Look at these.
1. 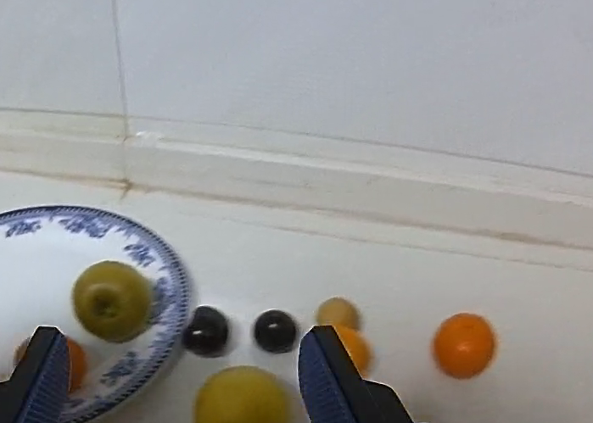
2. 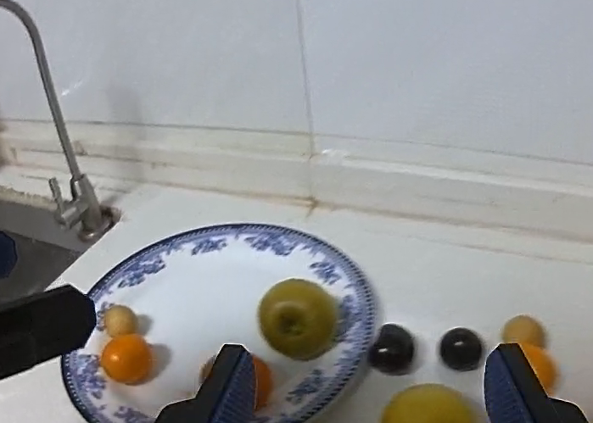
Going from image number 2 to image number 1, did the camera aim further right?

Yes.

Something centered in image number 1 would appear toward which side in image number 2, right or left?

Right.

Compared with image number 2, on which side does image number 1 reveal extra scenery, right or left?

Right.

